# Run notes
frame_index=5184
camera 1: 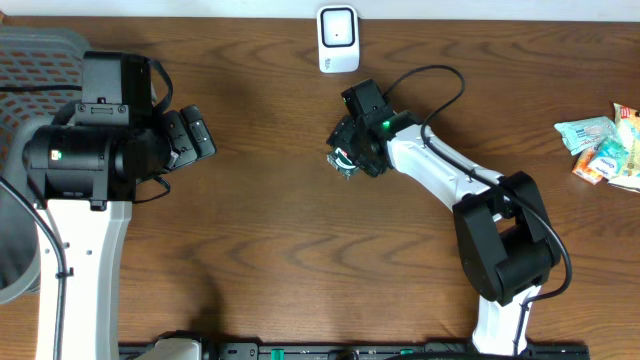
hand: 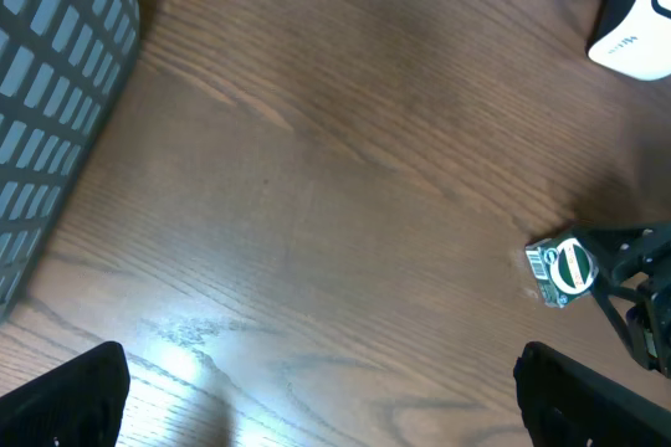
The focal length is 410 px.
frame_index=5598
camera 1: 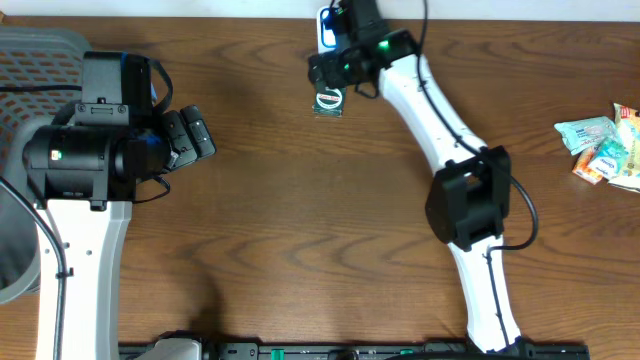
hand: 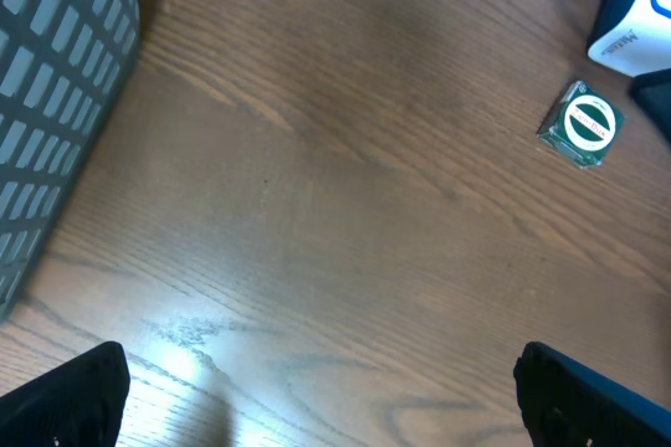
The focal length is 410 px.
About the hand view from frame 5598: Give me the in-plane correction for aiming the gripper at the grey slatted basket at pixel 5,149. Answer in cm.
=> Pointing the fingers straight at the grey slatted basket at pixel 5,149 calls for a shift of 17.9 cm left and 1.0 cm up.
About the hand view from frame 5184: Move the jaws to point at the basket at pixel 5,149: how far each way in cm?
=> You point straight at the basket at pixel 5,149 after moving 17.9 cm left and 1.0 cm up.
